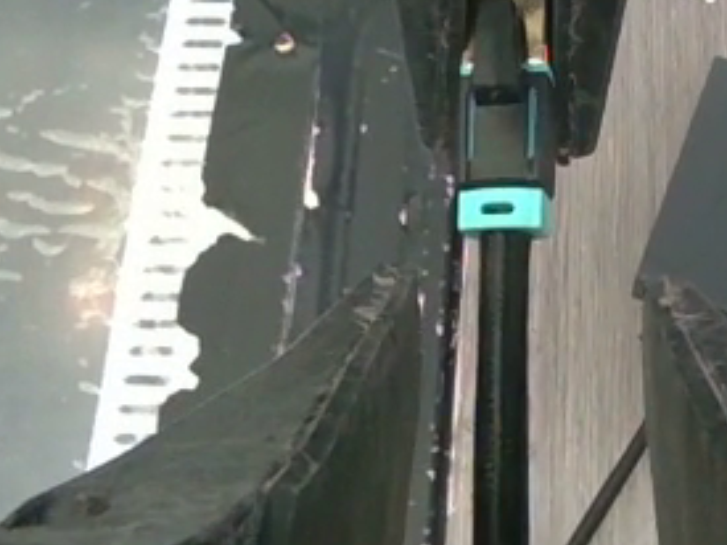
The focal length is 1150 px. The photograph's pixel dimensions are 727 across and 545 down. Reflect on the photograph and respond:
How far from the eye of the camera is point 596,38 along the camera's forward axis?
0.141 metres

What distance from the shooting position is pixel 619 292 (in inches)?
17.20

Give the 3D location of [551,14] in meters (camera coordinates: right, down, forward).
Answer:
(0.024, -0.033, 0.141)

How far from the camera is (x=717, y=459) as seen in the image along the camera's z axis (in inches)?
3.29

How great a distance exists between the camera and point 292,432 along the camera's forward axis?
3.68 inches

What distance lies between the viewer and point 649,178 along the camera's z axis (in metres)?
0.449

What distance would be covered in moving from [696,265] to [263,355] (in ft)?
0.546

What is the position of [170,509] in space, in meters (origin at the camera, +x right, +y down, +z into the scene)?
(-0.012, 0.015, 0.077)

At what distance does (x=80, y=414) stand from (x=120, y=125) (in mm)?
117

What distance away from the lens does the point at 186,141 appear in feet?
1.579

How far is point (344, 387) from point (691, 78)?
391 mm

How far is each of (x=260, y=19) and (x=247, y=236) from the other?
96 millimetres

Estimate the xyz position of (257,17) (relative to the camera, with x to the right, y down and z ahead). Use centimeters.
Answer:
(-4.3, -10.9, 49.1)

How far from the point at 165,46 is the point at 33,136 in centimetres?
6.4

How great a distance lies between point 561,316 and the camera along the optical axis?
43.8 cm

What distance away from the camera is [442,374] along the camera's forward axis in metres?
0.439

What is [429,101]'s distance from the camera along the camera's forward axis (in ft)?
0.508

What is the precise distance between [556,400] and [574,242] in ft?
0.206
